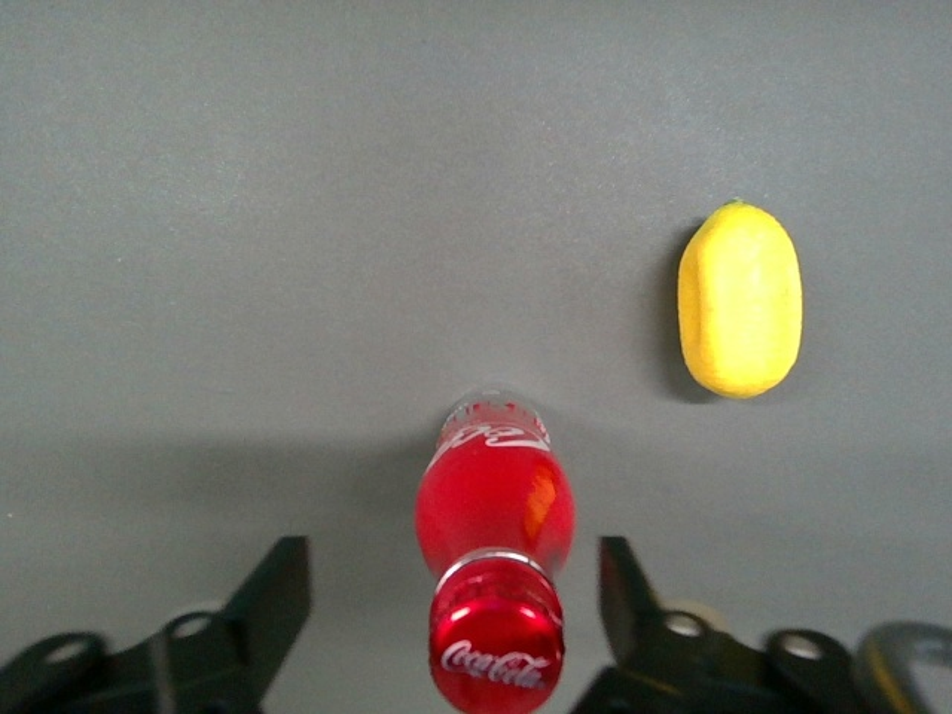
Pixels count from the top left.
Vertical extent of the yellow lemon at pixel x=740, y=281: 42 millimetres
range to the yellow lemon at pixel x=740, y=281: 250 millimetres
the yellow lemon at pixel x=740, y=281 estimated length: 89 millimetres
